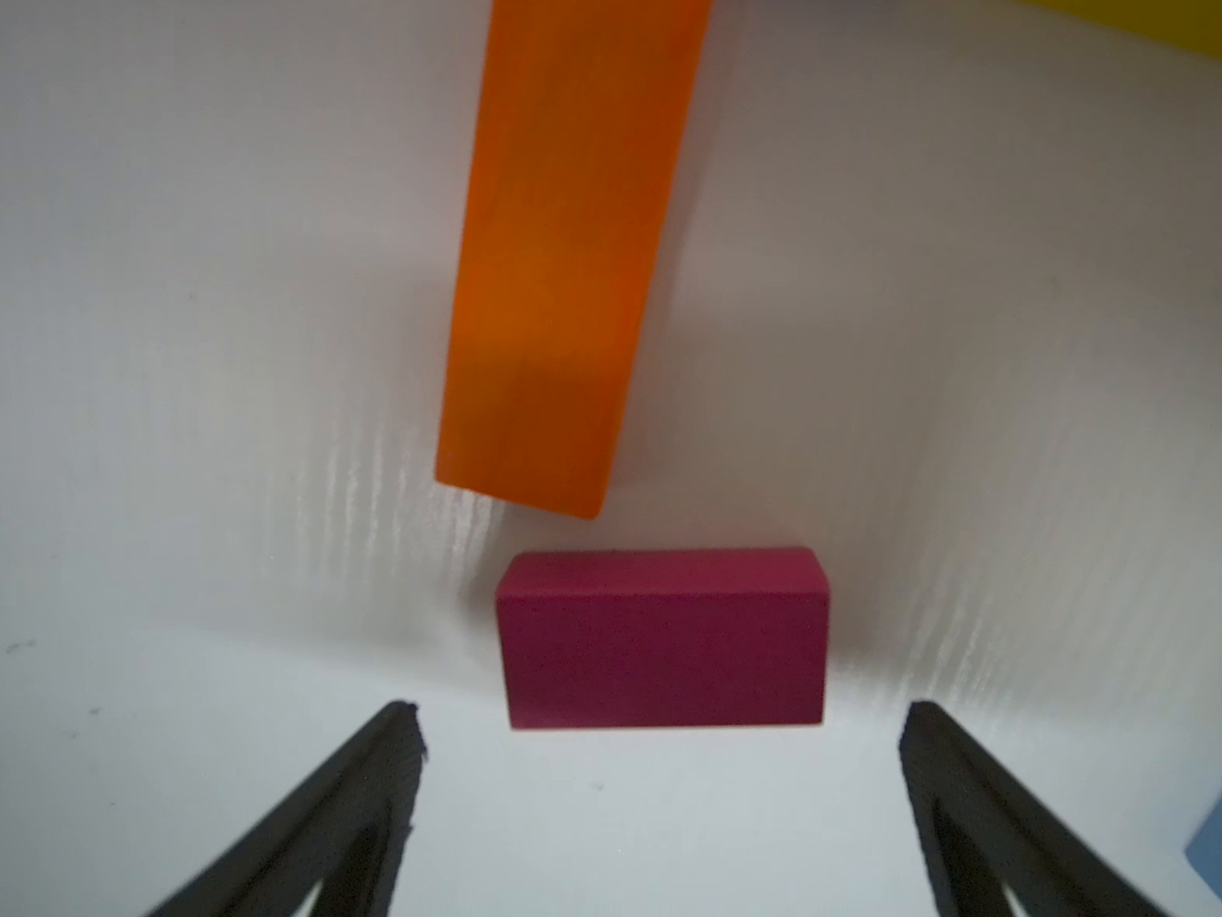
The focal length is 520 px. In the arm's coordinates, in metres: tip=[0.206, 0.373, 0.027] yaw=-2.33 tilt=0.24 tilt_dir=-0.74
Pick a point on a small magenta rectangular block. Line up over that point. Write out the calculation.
Small magenta rectangular block: at (661, 637)
Where the gripper would land: (656, 722)
Gap right in the image ≈ 0.002 m
Gap up in the image ≈ 0.017 m
Image right, in the arm's axes = (cos(yaw), sin(yaw)) = (cos(-2.33), sin(-2.33)) = (-0.688, -0.725)
Image up, in the arm's axes = (-sin(yaw), cos(yaw)) = (0.725, -0.688)
Move = gap right · image right + gap up · image up = 0.002 · (-0.688, -0.725) + 0.017 · (0.725, -0.688) = (0.011, -0.013) m
Target = tip + move = (0.206, 0.373) + (0.011, -0.013) = (0.217, 0.360) m
Length of the move = √(0.011² + (-0.013)²) = 0.017 m
Lined up before the move (within 0.02 m)? 0.017 < 0.02, so yes
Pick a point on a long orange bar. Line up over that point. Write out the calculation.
Long orange bar: at (562, 249)
Where the gripper would land: (656, 722)
Gap right in the image ≈ -0.014 m
Gap up in the image ≈ 0.080 m
Image right, in the arm's axes = (cos(yaw), sin(yaw)) = (cos(-2.33), sin(-2.33)) = (-0.688, -0.725)
Image up, in the arm's axes = (-sin(yaw), cos(yaw)) = (0.725, -0.688)
Move = gap right · image right + gap up · image up = -0.014 · (-0.688, -0.725) + 0.080 · (0.725, -0.688) = (0.068, -0.045) m
Target = tip + move = (0.206, 0.373) + (0.068, -0.045) = (0.274, 0.328) m
Length of the move = √(0.068² + (-0.045)²) = 0.082 m
Lined up before the move (within 0.02 m)? 0.082 ≥ 0.02, so no
